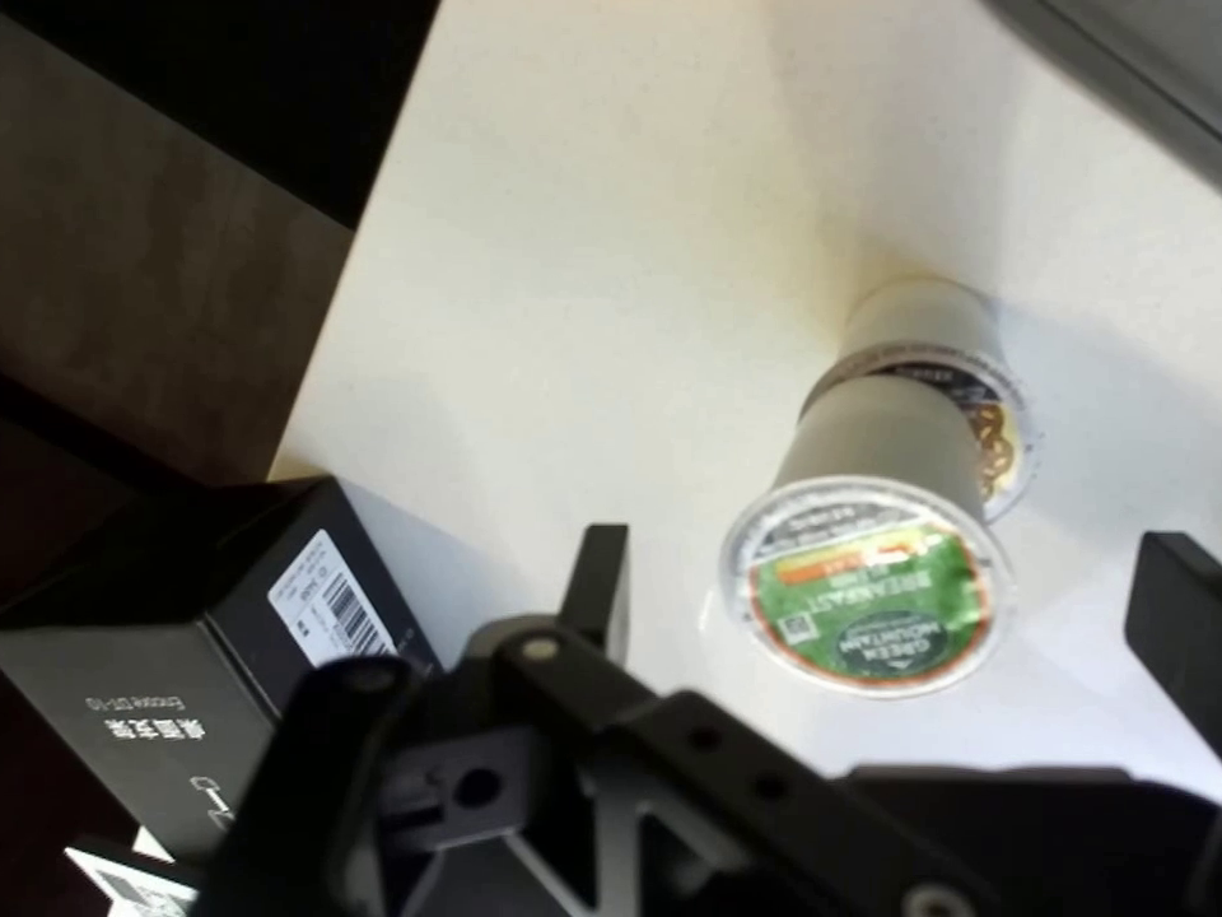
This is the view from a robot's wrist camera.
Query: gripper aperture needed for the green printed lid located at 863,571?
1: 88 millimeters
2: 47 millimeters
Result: 2
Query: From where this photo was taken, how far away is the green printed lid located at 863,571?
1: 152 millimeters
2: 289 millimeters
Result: 1
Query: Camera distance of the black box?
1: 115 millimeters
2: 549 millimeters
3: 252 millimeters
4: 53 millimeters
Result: 3
